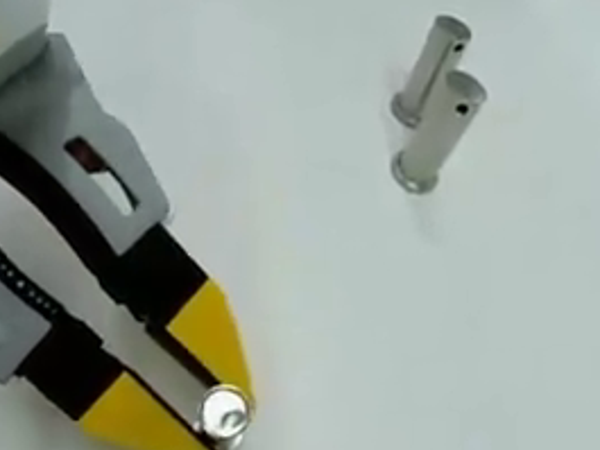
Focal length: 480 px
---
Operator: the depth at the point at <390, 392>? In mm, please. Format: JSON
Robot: {"answer_mm": 187}
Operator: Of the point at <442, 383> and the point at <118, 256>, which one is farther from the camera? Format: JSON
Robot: {"answer": "point at <442, 383>"}
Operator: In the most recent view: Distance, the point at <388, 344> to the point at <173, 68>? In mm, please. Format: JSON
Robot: {"answer_mm": 184}
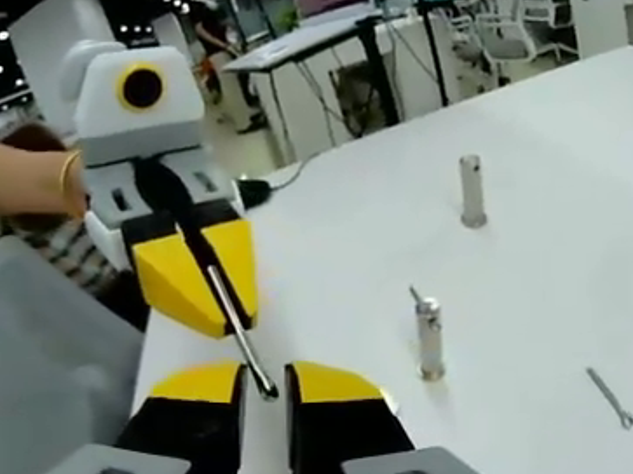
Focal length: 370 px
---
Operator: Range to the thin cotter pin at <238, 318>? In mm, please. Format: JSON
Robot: {"answer_mm": 120}
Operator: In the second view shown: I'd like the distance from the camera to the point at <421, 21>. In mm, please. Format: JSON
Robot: {"answer_mm": 1805}
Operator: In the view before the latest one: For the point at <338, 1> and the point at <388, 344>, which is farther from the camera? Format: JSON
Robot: {"answer": "point at <338, 1>"}
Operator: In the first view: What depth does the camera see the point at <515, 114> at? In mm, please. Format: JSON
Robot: {"answer_mm": 292}
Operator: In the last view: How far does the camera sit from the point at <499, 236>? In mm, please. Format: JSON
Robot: {"answer_mm": 307}
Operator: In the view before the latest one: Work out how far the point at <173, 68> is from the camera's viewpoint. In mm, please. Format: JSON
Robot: {"answer_mm": 253}
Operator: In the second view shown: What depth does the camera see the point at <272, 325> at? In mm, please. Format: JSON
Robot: {"answer_mm": 305}
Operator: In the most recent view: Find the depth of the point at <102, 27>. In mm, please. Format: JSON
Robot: {"answer_mm": 3663}
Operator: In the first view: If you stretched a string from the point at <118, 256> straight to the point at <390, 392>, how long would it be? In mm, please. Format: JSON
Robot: {"answer_mm": 124}
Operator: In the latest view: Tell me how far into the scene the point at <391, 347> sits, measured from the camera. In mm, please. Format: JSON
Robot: {"answer_mm": 253}
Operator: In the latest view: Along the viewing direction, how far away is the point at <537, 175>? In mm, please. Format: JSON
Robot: {"answer_mm": 358}
